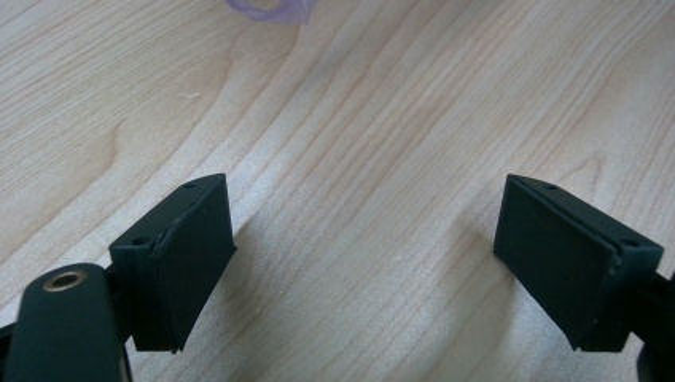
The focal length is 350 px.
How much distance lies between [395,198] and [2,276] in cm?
11.6

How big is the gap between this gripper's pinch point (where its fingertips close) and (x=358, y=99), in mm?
43

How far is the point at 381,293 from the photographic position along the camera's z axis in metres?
0.10

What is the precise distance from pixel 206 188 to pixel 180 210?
1.2 cm

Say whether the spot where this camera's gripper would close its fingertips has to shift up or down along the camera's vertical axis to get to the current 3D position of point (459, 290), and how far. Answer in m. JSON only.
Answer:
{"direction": "down", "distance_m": 0.020}

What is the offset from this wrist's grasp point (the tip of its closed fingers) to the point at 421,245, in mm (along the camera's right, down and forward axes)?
(15, 9, -12)

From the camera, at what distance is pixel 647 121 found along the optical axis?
122 millimetres

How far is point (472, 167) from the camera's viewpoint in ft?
0.37

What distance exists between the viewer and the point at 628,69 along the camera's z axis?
0.13 metres

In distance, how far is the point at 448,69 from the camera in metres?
0.13

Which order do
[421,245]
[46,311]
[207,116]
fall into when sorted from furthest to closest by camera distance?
[207,116], [421,245], [46,311]

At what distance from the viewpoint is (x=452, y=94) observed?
12.7 centimetres

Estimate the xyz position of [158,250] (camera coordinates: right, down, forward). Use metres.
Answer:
(-0.031, 0.010, 0.060)

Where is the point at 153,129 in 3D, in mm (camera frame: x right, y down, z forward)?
(-64, -21, 120)

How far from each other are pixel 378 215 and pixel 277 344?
1.80 inches

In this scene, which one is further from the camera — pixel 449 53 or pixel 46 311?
pixel 449 53

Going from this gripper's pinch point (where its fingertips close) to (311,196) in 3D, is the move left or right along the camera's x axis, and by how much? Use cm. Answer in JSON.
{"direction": "left", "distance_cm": 1.8}

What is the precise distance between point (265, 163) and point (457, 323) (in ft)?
0.25

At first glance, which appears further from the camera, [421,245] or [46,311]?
[421,245]

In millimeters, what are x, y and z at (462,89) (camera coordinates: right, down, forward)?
(46, -38, 128)

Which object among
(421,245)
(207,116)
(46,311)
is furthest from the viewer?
(207,116)

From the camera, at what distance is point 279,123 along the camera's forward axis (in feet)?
0.40

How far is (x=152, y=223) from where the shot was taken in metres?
0.07

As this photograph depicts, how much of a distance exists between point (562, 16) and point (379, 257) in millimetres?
135

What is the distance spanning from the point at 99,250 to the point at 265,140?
6.0 cm

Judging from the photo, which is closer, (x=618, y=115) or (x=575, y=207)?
(x=575, y=207)

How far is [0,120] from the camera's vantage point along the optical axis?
0.399 feet
